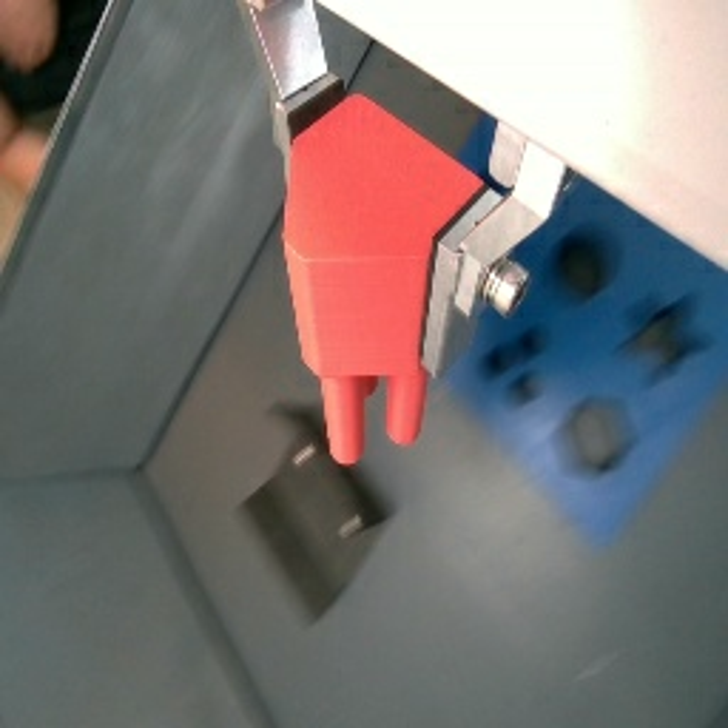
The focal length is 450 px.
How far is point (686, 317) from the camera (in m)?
0.305
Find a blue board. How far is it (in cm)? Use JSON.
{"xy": [612, 399], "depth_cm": 31.6}
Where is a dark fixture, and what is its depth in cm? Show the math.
Position in the image: (314, 521)
Opposite edges: (260, 539), (351, 470)
Span in pixels = sqrt((351 - 260)^2 + (539 - 470)^2) = 114 px
Actual span ≈ 11.5 cm
Depth = focal length * actual span / span in pixels = 450 * 11.5 / 114 = 45.4 cm
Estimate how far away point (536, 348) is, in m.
0.350
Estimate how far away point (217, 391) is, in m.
0.537
